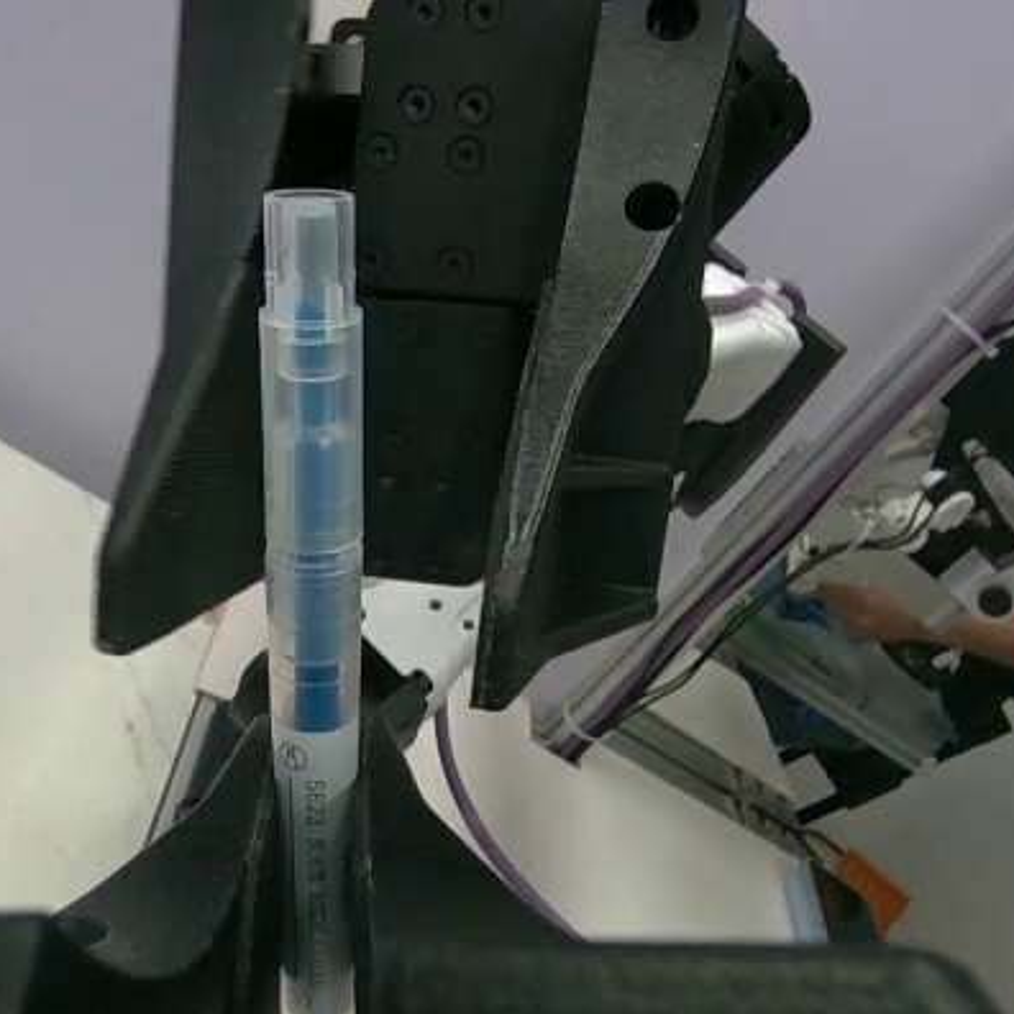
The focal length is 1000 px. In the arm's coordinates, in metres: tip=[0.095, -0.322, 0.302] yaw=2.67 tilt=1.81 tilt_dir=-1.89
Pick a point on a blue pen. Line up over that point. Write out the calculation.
Blue pen: pixel (313, 318)
Where the gripper would land: below the image
Gap right in the image ~ -0.037 m
Gap up in the image ~ -0.015 m (measured parallel to the ground, though from here the point appears above the landing spot)
Image right, in the arm's axes = (cos(yaw), sin(yaw)) = (cos(2.67), sin(2.67)) = (-0.891, 0.454)
Image up, in the arm's axes = (-sin(yaw), cos(yaw)) = (-0.454, -0.891)
Move = gap right * image right + gap up * image up = -0.037 * (-0.891, 0.454) + (-0.015) * (-0.454, -0.891) = (0.040, -0.003) m
Target = tip + move = (0.095, -0.322) + (0.040, -0.003) = (0.135, -0.325) m
Length of the move = sqrt(0.040**2 + (-0.003)**2) = 0.040 m
Lined up before moving (within 0.02 m)? 0.040 >= 0.02, so no
